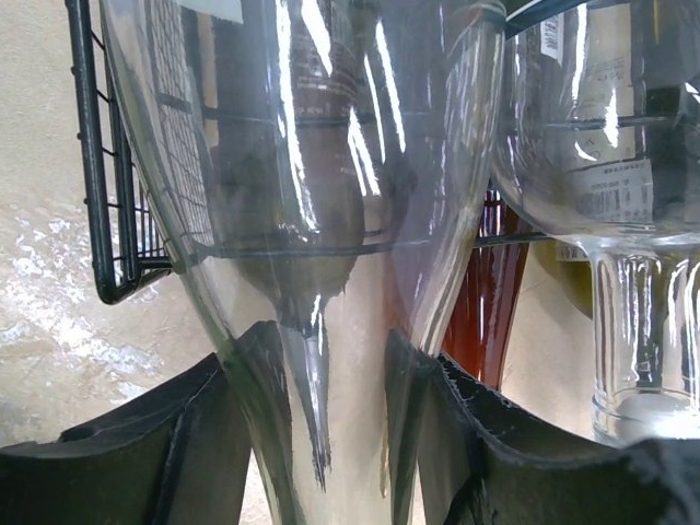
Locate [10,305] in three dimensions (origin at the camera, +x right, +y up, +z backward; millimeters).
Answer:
(-161, -20, -225)

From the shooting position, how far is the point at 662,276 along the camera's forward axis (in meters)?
0.115

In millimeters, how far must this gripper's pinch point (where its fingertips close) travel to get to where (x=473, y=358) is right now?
105

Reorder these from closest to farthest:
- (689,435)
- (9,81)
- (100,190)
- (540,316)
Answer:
1. (100,190)
2. (689,435)
3. (9,81)
4. (540,316)

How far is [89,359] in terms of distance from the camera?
0.769ft

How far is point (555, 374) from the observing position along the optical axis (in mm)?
302

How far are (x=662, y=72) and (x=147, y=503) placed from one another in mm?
125

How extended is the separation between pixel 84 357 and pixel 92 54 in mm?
184

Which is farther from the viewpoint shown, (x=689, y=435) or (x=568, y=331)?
(x=568, y=331)

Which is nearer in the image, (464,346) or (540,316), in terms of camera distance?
(464,346)

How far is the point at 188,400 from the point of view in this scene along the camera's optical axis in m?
0.090

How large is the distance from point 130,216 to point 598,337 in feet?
0.427

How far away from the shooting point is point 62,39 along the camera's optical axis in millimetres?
222

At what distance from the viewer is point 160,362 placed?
243mm

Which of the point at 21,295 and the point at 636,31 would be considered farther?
the point at 21,295

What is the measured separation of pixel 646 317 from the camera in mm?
120

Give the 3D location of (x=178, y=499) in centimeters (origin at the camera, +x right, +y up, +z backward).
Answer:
(-2.8, -3.8, -7.7)

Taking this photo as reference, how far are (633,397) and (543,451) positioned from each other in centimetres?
8.1

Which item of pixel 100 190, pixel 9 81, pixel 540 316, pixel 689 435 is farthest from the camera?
pixel 540 316

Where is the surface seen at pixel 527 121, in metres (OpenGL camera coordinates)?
(0.043, 0.034, -0.114)

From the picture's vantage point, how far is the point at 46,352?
0.753 ft

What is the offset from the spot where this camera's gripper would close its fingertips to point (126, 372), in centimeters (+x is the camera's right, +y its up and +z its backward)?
(-10.9, -3.0, -9.1)

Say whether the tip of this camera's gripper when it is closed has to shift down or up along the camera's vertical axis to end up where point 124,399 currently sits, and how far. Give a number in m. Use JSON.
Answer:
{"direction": "down", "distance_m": 0.044}

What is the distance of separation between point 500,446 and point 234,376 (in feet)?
0.219

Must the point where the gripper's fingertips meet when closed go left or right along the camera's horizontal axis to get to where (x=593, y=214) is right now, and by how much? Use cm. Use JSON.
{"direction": "right", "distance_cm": 6.3}

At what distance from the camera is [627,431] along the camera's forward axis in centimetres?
12.4
